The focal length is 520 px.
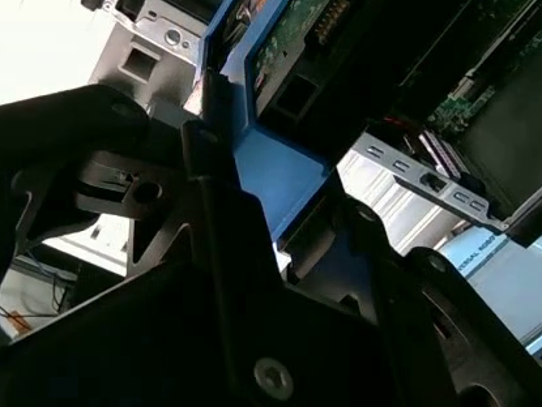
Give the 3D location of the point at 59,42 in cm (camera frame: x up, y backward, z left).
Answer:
(15.1, -46.0, 19.8)

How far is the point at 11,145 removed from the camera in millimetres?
83

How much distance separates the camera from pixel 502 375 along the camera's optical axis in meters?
0.10

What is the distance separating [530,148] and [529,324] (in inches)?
13.50

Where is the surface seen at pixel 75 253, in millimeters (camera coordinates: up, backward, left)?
(-61, -611, 237)

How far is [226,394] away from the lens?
0.07 meters

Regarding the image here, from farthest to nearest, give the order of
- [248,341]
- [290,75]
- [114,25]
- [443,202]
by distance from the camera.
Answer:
[114,25] → [443,202] → [290,75] → [248,341]

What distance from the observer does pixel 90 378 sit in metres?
0.06

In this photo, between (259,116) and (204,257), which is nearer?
(204,257)

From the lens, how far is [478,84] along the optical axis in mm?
492

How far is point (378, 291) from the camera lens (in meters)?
0.10

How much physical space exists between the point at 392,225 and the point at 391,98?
1.643 feet

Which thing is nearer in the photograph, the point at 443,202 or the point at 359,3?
the point at 359,3

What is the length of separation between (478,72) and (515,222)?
0.526 feet

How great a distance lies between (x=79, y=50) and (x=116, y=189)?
0.42 metres

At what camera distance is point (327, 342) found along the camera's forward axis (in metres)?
0.08

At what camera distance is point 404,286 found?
0.332ft

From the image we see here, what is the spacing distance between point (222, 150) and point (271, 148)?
16 mm

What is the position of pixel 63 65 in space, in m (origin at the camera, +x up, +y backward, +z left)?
(0.132, -0.474, 0.200)

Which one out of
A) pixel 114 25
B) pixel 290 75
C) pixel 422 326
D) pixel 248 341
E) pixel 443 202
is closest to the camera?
pixel 248 341

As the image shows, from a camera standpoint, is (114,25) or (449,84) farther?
(114,25)

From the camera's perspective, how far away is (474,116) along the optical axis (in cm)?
51.5

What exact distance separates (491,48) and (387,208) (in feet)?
0.76
